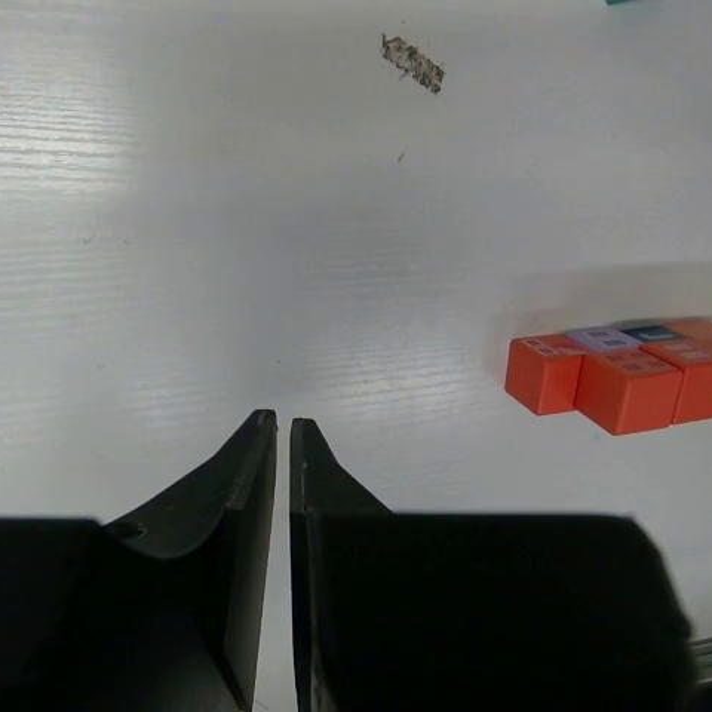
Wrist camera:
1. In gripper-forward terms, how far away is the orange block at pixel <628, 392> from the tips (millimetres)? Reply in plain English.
About 68 mm.
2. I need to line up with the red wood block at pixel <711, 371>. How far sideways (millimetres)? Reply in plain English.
Should be 187 mm right.
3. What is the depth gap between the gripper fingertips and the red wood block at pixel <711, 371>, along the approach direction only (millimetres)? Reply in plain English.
79 mm in the pointing direction.
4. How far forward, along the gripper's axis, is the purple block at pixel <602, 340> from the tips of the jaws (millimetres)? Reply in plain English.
The purple block at pixel <602, 340>: 112 mm.
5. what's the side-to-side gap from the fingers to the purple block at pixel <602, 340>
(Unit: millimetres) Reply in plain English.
Roughly 155 mm right for the purple block at pixel <602, 340>.
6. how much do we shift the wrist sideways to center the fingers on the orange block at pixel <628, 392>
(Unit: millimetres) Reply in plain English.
Maybe 146 mm right.
